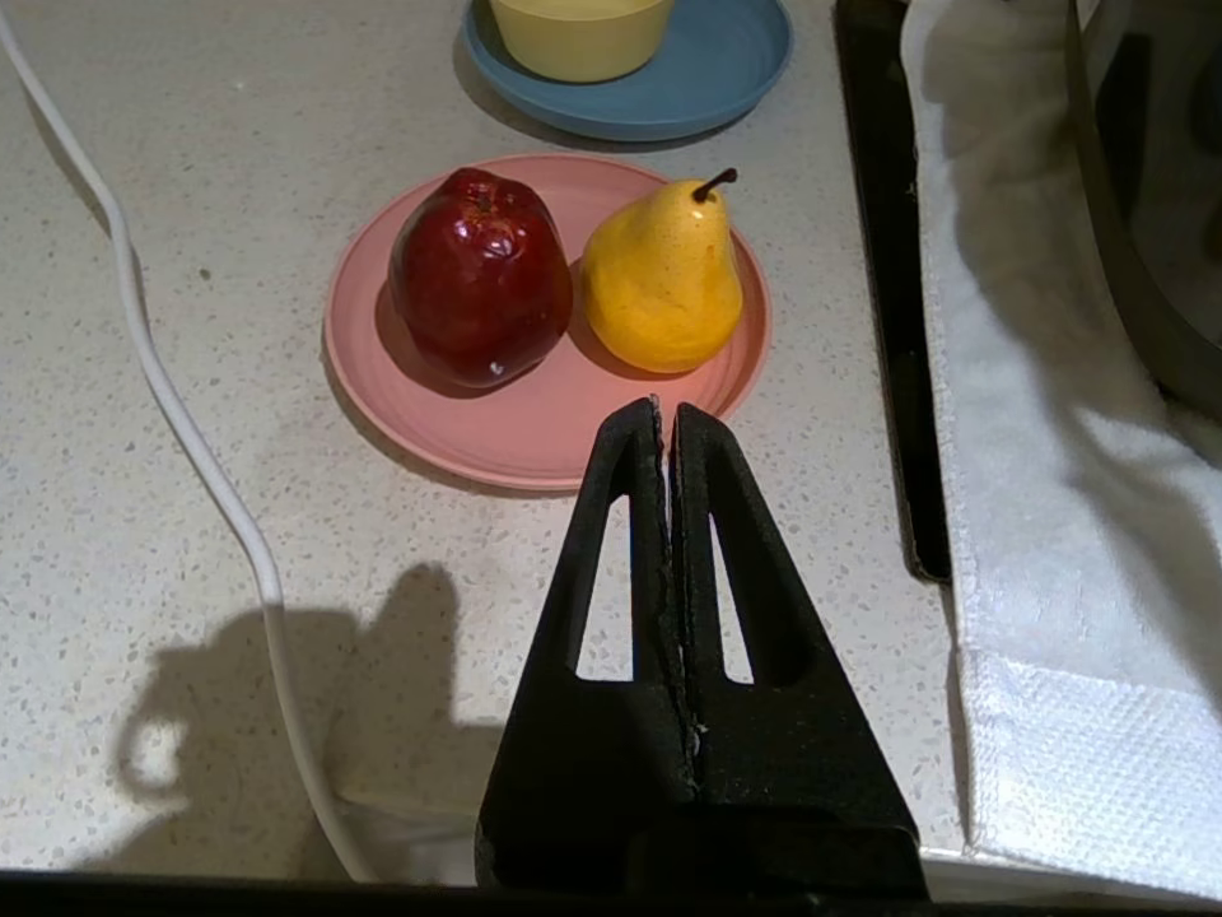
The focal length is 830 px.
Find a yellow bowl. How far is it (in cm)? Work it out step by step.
Position in the image: (581, 40)
Edge pixels: (503, 41), (661, 41)
Size in pixels = 661 - 503 = 158 px
True size ≈ 9.3 cm
Depth = focal length · true size / size in pixels = 830 · 9.3 / 158 = 48.9 cm
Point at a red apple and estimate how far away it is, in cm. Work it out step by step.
Position in the image: (479, 278)
Edge pixels: (434, 192), (531, 367)
Size in pixels = √((531 - 434)² + (367 - 192)²) = 200 px
True size ≈ 7.9 cm
Depth = focal length · true size / size in pixels = 830 · 7.9 / 200 = 32.8 cm
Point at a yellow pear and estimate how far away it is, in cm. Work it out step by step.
Position in the image: (660, 259)
Edge pixels: (657, 190), (665, 372)
Size in pixels = √((665 - 657)² + (372 - 190)²) = 182 px
True size ≈ 7.8 cm
Depth = focal length · true size / size in pixels = 830 · 7.8 / 182 = 35.6 cm
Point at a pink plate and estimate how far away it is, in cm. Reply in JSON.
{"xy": [507, 437], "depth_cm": 36.0}
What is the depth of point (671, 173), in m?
0.47
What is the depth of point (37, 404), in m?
0.36
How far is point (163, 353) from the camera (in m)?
0.38
